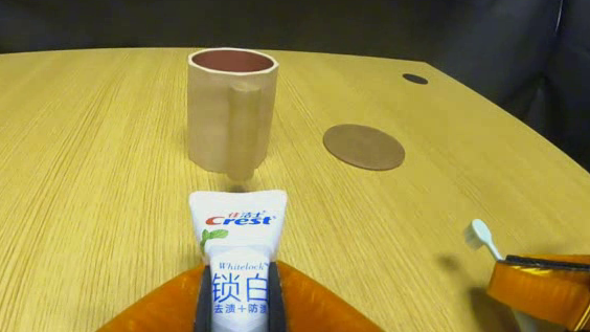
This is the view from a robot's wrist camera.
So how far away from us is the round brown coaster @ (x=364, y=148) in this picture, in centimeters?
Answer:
About 33 cm
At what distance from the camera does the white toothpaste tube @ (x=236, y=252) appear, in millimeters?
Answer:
About 146 mm
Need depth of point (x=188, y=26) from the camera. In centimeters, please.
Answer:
About 52 cm
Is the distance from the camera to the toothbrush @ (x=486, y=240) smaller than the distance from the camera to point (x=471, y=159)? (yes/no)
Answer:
Yes
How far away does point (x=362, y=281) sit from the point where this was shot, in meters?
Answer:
About 0.20 m
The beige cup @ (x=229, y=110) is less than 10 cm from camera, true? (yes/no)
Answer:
No
